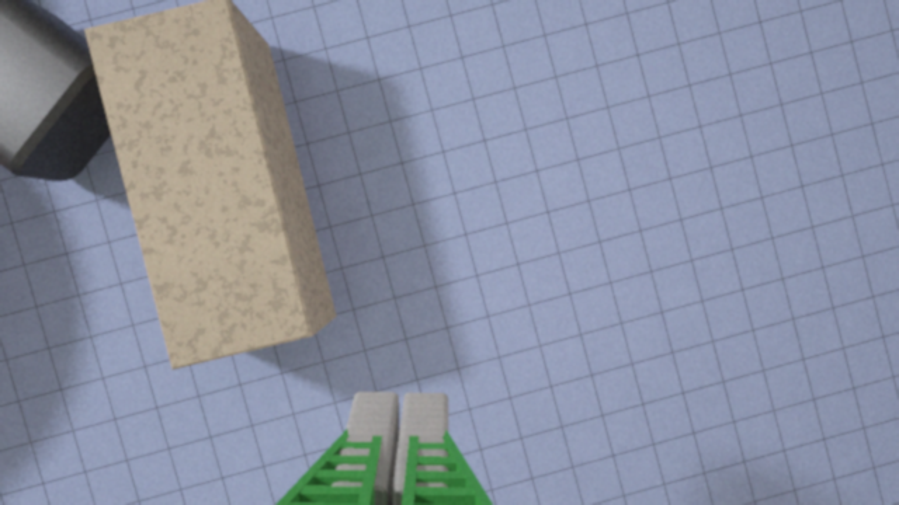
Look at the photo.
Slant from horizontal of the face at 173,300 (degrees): 0
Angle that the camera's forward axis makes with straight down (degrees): 2
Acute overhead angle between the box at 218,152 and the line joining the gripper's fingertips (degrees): 76
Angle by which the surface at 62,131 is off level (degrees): 90
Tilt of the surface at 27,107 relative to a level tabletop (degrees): 0
